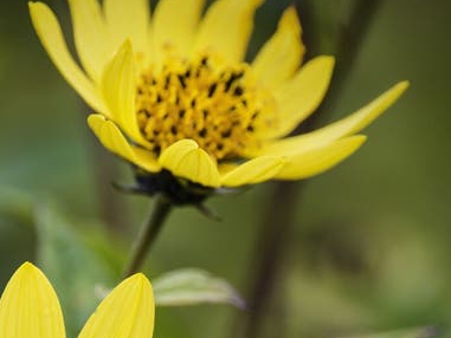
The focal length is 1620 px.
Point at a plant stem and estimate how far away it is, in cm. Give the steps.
Pixel: (147, 234)
Edge pixels: (124, 278), (166, 195)
Size in the image = √((166 - 124)² + (278 - 195)²) = 93 px
Real size ≈ 1.1 cm
Depth = focal length × real size / size in the image = 1620 × 1.1 / 93 = 19.2 cm
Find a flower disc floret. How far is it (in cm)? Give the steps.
Pixel: (205, 108)
Edge pixels: (136, 95), (276, 119)
Size in the image = √((276 - 136)² + (119 - 95)²) = 142 px
Real size ≈ 1.8 cm
Depth = focal length × real size / size in the image = 1620 × 1.8 / 142 = 20.5 cm
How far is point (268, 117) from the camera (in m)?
0.21
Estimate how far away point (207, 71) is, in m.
0.21
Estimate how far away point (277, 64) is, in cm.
21.0
